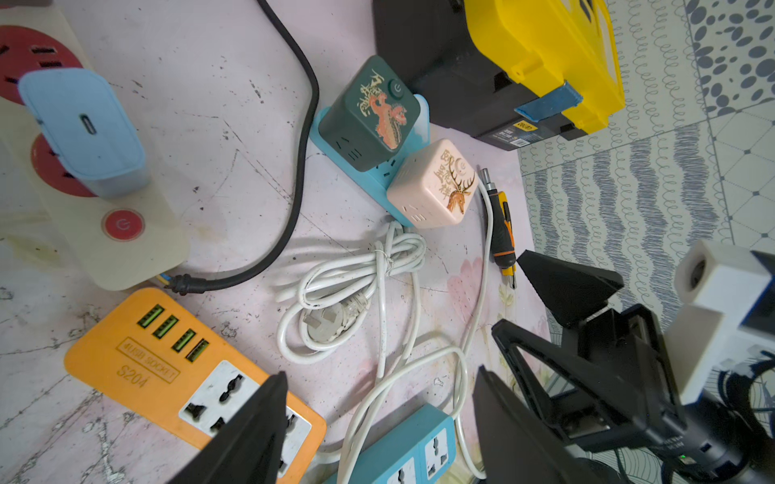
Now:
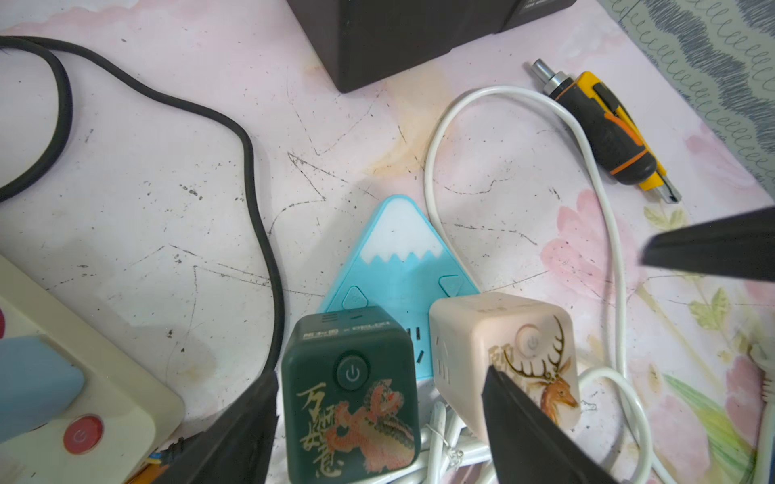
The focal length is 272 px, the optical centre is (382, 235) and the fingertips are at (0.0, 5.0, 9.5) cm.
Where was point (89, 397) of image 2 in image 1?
[141, 198]
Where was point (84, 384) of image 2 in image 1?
[145, 184]
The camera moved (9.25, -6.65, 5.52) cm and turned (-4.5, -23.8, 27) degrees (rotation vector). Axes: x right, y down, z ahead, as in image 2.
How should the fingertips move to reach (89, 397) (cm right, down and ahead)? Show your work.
Match in image 1: (141, 198)
Lens distortion: small
With the camera's turn undone = (141, 198) rotated by (4.5, 23.8, -27) degrees = (295, 254)
Parallax in x = 295 - 89 = 206 px
Pixels from centre = 295 - 382 = -87 px
Depth = (focal length * move right - pixels from centre * move ahead) / parallax = (272 * 9.25 - (-87) * 5.52) / 206 = (2516 - (-480.24)) / 206 = 2996.24 / 206 = 14.5 cm
Right of the camera ≈ -15.7 cm
Down from the camera ≈ 8.1 cm
From the fingertips = (right, down, depth) - fingertips = (-15.7, 8.1, 14.5) - (0.0, 5.0, 9.5) = (-15.7, 3.1, 5.0) cm
If I closed now, would that point be between the fingertips? no
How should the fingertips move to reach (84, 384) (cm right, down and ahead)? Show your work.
Match in image 1: (145, 184)
Lens distortion: small
With the camera's turn undone = (145, 184) rotated by (4.5, 23.8, -27) degrees = (292, 243)
Parallax in x = 292 - 84 = 208 px
Pixels from centre = 292 - 382 = -90 px
Depth = (focal length * move right - pixels from centre * move ahead) / parallax = (272 * 9.25 - (-90) * 5.52) / 208 = (2516 - (-496.8)) / 208 = 3012.8 / 208 = 14.5 cm
Right of the camera ≈ -15.9 cm
Down from the camera ≈ 7.5 cm
From the fingertips = (right, down, depth) - fingertips = (-15.9, 7.5, 14.5) - (0.0, 5.0, 9.5) = (-15.9, 2.5, 5.0) cm
If I closed now, would that point be between the fingertips? no
